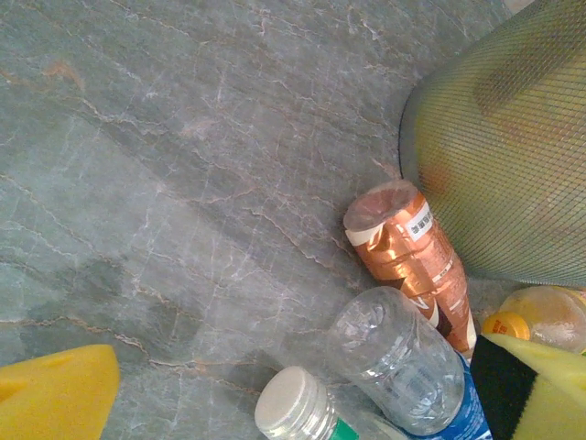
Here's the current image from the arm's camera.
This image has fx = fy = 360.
**Distance of the bin at <513, 156> from the gripper fingertips? Tell me briefly.**
I'd put it at 22.3 centimetres.

